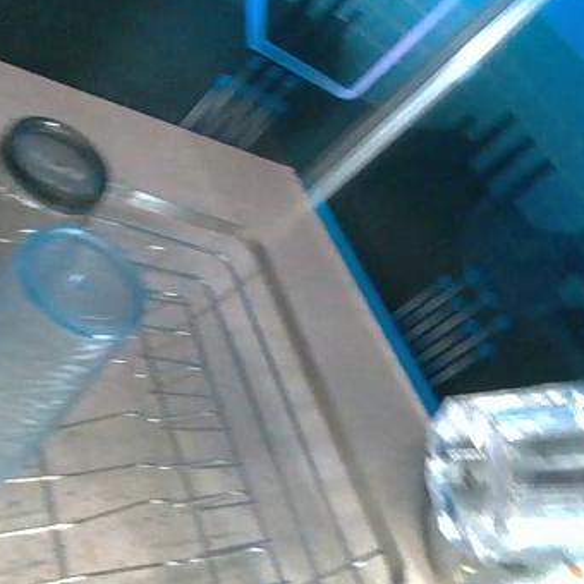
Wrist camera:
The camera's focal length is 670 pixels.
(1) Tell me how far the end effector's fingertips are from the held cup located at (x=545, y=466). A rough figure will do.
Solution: Approximately 0.22 m.
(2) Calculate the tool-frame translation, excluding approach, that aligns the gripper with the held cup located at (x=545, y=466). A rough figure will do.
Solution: Right 0.10 m, down 0.13 m.
